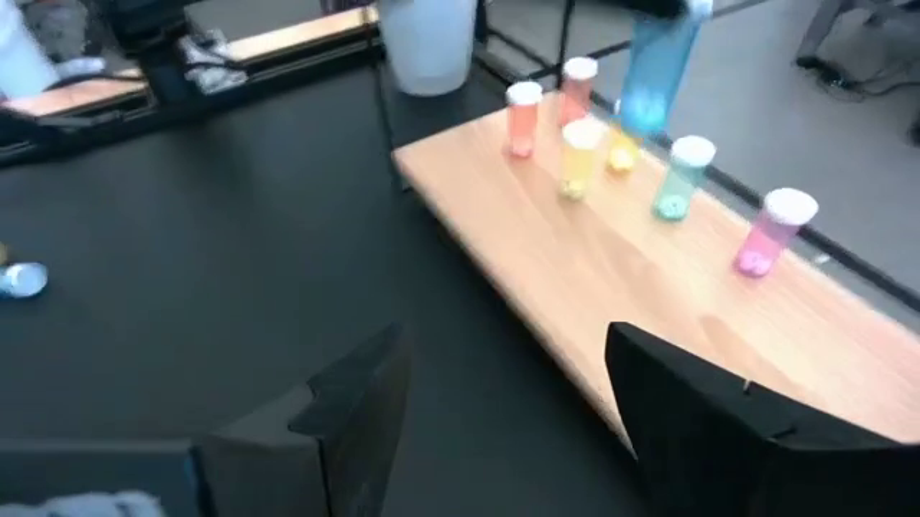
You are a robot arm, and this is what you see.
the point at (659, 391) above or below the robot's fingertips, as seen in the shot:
Below
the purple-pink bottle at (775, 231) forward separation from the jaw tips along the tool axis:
7 inches
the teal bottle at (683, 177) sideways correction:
Right: 6 inches
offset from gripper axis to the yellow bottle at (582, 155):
Right: 3 inches, then up: 0 inches
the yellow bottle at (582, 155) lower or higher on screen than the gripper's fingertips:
Higher
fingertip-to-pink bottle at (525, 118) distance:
13 inches
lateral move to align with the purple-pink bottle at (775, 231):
Right: 8 inches
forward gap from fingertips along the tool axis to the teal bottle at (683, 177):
10 inches
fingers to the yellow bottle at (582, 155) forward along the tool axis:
10 inches
